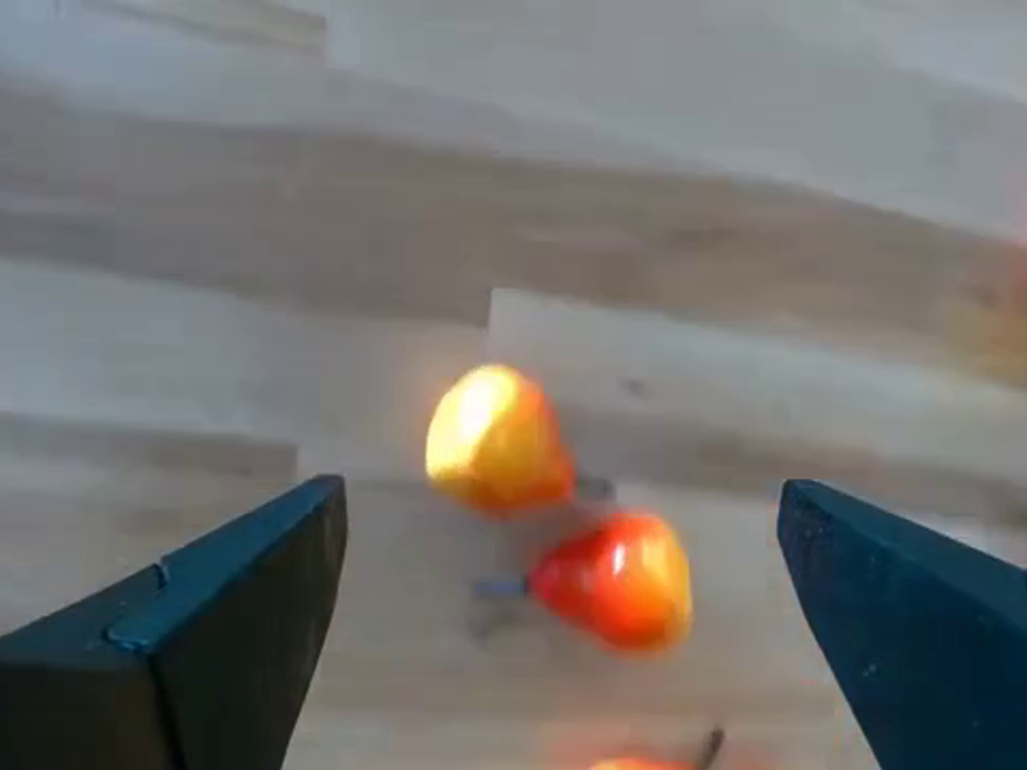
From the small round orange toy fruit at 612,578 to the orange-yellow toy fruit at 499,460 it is 3.7 cm.
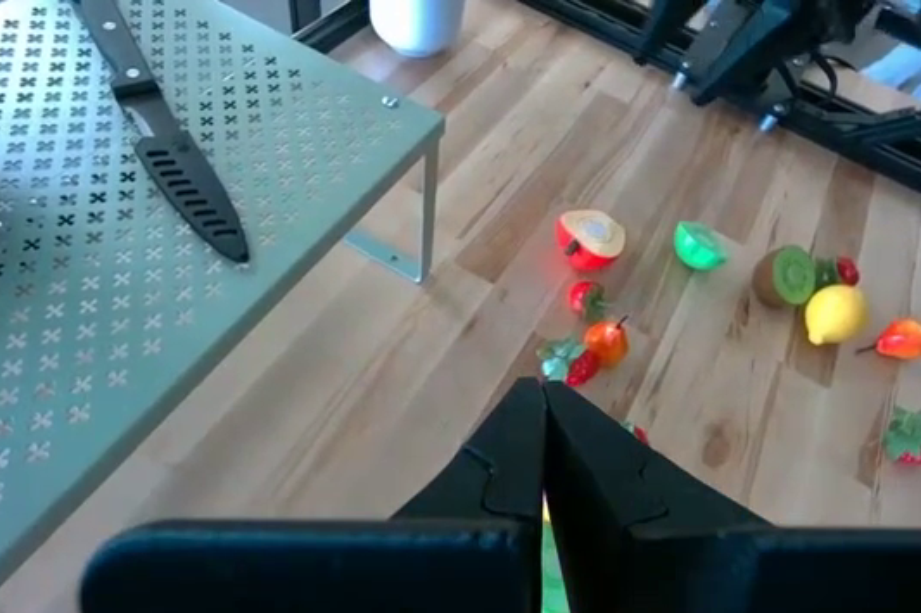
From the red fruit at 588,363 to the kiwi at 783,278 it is 18.8 cm.
